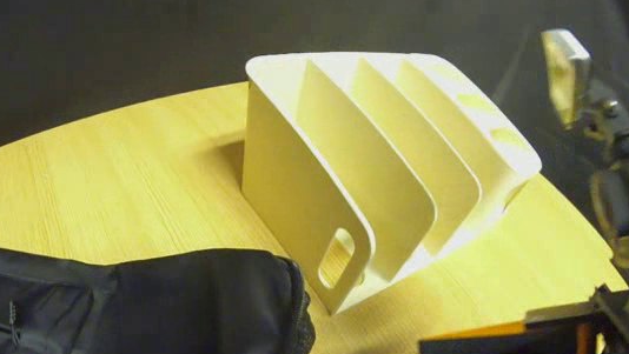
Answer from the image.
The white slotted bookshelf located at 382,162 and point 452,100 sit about 8 in from each other.
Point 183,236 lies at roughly 15 in from the camera.
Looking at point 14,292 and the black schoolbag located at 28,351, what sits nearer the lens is the black schoolbag located at 28,351.
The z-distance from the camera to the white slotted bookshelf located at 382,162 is 15 in.
